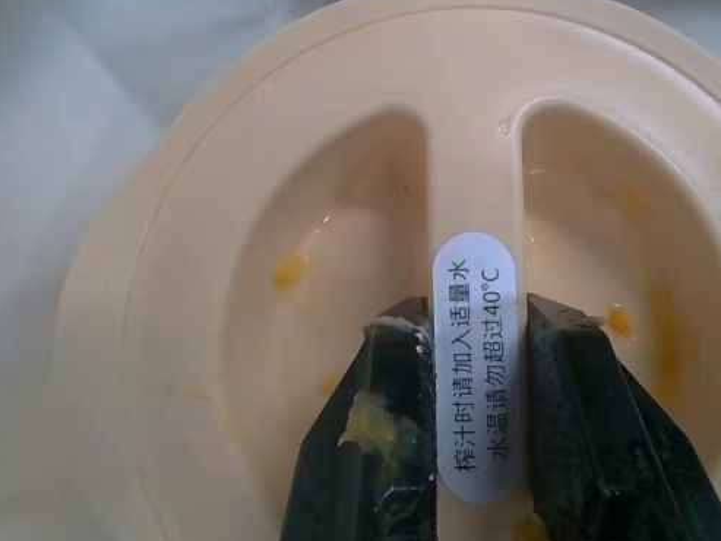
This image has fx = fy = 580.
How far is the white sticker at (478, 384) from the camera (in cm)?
9.2
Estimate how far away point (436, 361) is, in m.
0.091
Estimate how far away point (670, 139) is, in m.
0.109
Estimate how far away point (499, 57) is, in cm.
11.3
